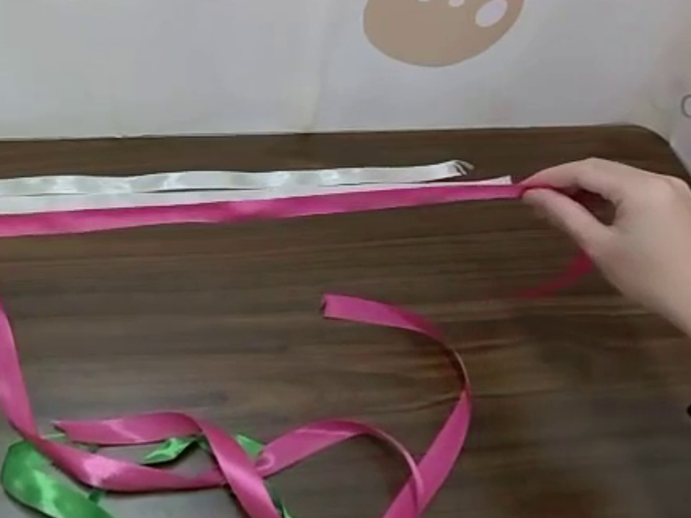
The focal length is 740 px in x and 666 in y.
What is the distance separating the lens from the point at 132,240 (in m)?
0.60

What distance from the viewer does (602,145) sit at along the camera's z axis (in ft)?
2.61

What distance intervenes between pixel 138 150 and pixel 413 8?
28.9cm

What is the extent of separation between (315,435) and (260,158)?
0.29 metres

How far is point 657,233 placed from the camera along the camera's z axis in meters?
0.46

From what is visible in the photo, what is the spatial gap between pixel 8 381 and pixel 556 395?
40.2 cm

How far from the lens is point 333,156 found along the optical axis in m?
0.73

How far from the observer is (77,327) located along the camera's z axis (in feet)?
1.82

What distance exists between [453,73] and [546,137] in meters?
0.16

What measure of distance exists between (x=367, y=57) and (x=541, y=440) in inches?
14.25

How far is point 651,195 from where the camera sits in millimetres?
458

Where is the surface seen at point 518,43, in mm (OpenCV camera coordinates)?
(152, -211, 662)

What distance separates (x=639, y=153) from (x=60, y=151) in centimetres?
57.0

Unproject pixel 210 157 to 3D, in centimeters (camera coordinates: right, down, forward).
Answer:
(-12.8, -10.5, 69.0)

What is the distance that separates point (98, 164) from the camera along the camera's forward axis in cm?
65.4

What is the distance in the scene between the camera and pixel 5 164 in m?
0.62

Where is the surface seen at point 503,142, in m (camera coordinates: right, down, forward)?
(0.160, -0.134, 0.789)

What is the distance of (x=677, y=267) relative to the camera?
0.45 metres
